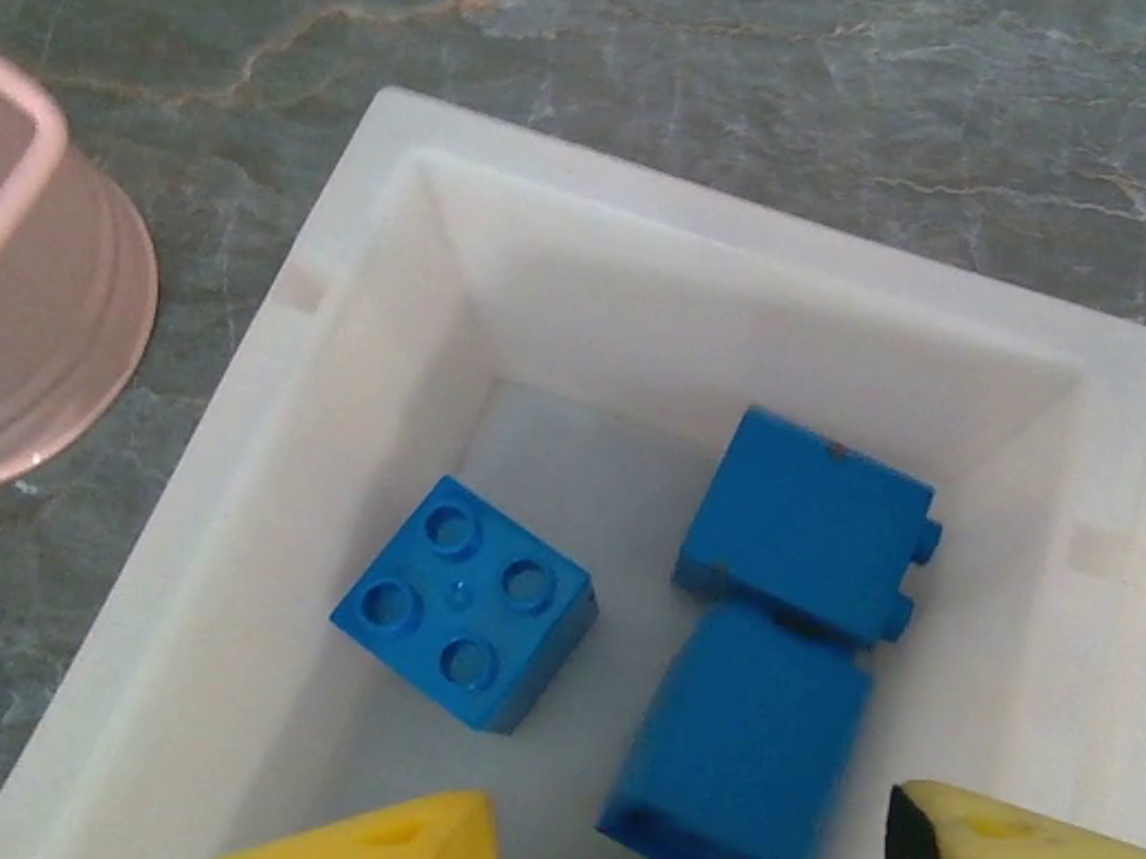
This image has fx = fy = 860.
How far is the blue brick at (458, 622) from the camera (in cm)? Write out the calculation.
Actual size ≈ 3.1 cm
Edges: (414, 683), (526, 531)
Size in pixels = √((526 − 414)² + (683 − 531)²) = 189 px
Depth = focal length × actual size / size in pixels = 860 × 3.1 / 189 = 14.1 cm
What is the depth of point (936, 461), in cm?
15.6
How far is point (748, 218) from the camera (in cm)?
12.3
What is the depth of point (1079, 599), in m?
0.109
